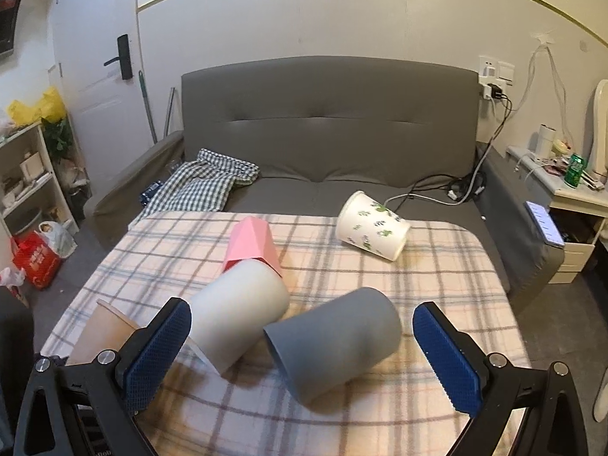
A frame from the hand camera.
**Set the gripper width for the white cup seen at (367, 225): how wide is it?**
5.9 cm.

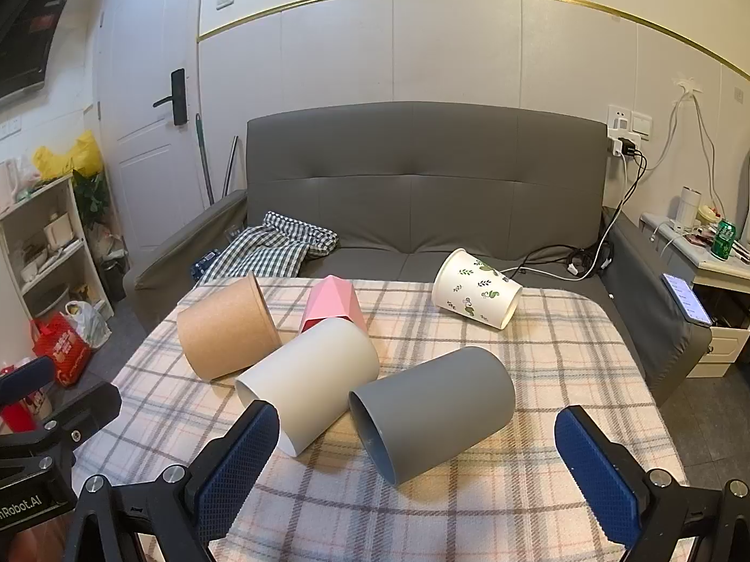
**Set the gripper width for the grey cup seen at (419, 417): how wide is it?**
6.4 cm.

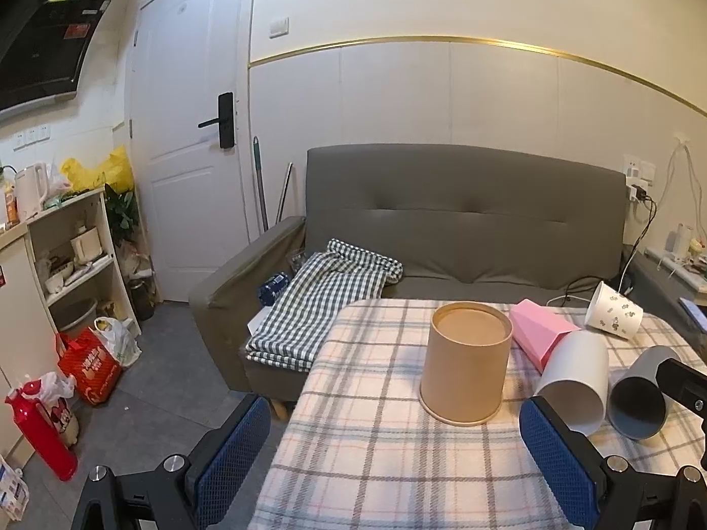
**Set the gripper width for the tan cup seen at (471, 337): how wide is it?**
7.2 cm.

